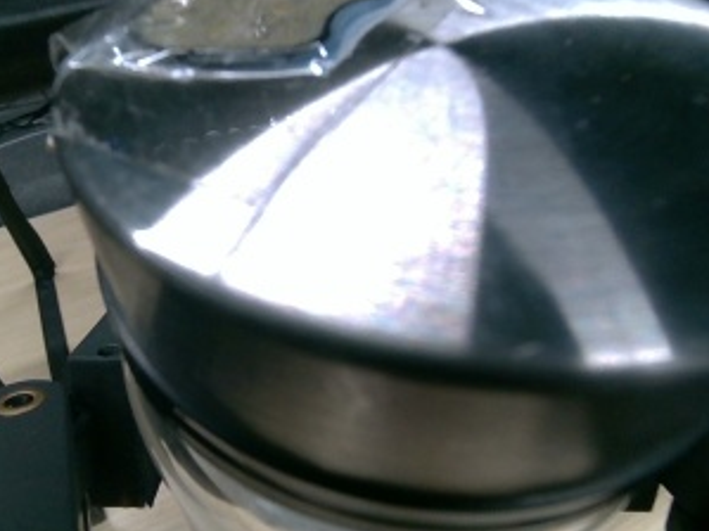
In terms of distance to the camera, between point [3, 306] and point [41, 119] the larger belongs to point [41, 119].
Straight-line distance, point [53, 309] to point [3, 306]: 4 centimetres.
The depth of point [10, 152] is 179 centimetres.
